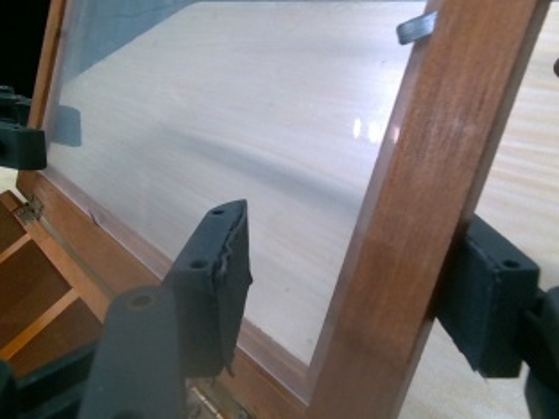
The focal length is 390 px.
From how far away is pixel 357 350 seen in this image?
0.263 feet

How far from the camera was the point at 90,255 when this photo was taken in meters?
0.179

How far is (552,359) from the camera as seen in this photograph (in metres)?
0.059

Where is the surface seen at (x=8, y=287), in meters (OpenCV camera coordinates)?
(-0.136, 0.039, 0.202)

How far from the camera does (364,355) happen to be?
7.9 centimetres

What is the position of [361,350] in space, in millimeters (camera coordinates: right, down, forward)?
(17, 29, 80)

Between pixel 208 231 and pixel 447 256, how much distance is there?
0.158ft

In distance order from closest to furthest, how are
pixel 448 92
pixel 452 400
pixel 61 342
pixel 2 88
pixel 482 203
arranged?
pixel 448 92
pixel 452 400
pixel 61 342
pixel 482 203
pixel 2 88

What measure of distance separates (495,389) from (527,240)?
6.9 cm

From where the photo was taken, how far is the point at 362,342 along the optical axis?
0.080m

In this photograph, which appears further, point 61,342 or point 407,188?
point 61,342

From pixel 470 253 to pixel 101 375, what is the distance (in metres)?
0.063

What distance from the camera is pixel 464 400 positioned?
134 mm

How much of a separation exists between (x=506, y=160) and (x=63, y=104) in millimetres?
249

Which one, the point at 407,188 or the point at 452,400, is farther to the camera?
the point at 452,400

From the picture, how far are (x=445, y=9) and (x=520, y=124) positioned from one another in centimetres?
17.9

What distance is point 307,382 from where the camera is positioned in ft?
0.289

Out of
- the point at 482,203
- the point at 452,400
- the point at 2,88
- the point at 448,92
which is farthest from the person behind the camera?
the point at 2,88

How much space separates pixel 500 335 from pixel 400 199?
0.100ft

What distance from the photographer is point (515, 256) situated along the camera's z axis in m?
0.067

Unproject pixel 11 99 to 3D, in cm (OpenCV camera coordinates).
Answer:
(-17.1, -7.1, 25.8)

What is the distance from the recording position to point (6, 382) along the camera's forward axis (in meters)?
0.053

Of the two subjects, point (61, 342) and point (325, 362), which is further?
point (61, 342)
